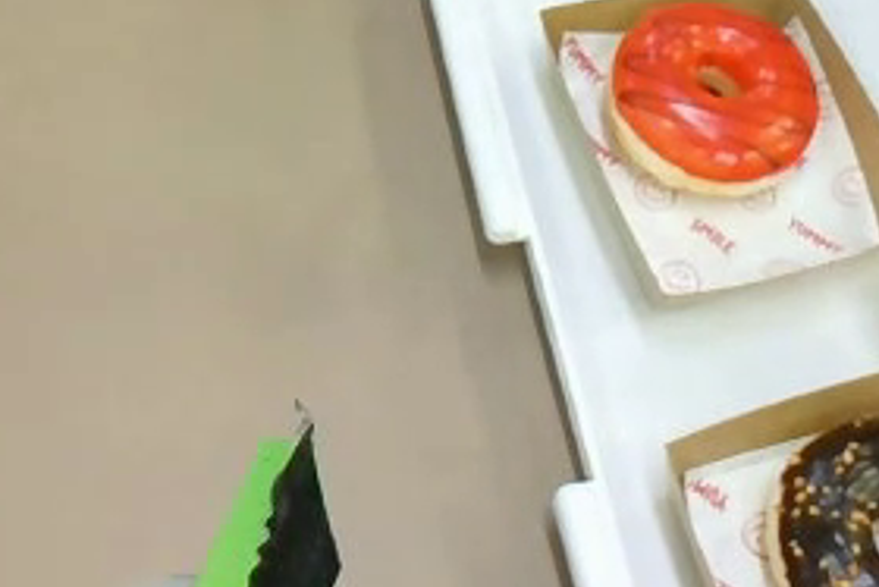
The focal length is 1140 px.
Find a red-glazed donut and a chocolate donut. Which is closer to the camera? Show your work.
Red-glazed donut: pixel (711, 83), depth ≈ 47.8 cm
Chocolate donut: pixel (864, 475), depth ≈ 39.0 cm
Depths: 39.0 < 47.8
Closer: chocolate donut
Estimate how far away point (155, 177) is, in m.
0.435
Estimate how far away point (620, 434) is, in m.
0.404
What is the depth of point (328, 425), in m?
0.395
